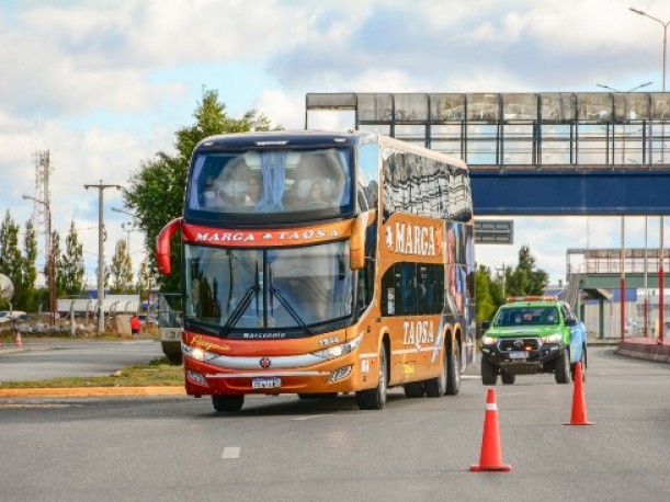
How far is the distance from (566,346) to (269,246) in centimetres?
1362

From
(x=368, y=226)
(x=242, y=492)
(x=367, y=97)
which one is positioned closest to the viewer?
(x=242, y=492)

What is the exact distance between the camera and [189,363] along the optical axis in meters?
24.1

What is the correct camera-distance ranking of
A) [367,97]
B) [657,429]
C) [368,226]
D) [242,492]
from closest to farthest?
[242,492], [657,429], [368,226], [367,97]

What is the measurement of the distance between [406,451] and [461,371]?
564 inches

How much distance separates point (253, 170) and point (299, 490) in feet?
37.2

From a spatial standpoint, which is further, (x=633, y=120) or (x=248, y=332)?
(x=633, y=120)

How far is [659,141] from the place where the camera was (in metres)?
55.7

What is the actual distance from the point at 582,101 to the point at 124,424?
36260mm

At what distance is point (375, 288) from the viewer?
81.5ft

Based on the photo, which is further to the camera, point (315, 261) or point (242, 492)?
point (315, 261)

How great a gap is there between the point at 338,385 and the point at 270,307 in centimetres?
151

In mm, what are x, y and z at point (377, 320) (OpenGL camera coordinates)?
(654, -1066, -24995)

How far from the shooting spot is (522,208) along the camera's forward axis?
54.6 metres

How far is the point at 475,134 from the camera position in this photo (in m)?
55.7

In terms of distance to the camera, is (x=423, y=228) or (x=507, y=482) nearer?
(x=507, y=482)

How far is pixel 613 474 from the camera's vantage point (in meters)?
14.7

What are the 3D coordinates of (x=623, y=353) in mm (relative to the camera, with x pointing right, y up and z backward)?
(13471, -4789, -76185)

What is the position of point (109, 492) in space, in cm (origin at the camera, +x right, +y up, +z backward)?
(-186, -199, -1345)

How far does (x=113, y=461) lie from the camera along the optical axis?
53.3ft

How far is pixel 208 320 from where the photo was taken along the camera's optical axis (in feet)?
79.0

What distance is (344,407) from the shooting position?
88.1 feet

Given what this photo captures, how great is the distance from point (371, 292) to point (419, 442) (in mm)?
6349
